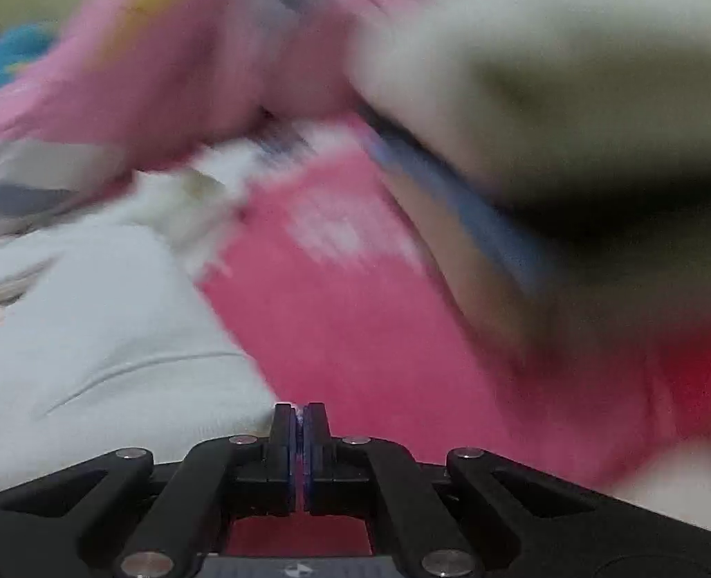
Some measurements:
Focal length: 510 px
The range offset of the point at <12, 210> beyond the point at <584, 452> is 41.0 cm.
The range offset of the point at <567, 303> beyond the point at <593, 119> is 3.4 cm.
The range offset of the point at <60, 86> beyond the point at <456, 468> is 43.4 cm.
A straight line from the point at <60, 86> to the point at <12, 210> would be 18.3 cm long.
